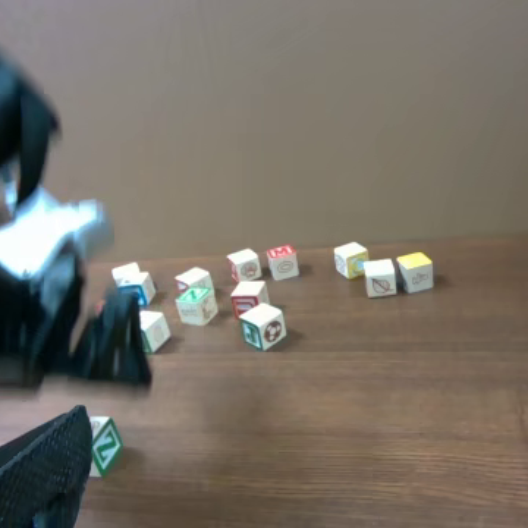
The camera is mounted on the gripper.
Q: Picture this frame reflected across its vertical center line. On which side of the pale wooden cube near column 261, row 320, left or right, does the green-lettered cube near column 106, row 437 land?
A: right
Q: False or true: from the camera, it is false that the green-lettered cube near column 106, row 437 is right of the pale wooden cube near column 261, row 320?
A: true
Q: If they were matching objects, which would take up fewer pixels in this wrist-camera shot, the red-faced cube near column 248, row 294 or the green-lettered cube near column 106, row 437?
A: the red-faced cube
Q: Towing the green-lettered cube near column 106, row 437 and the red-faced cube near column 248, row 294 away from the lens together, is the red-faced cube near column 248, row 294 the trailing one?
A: no
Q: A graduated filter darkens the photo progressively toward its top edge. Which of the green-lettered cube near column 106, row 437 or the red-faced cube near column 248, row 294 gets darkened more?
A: the red-faced cube
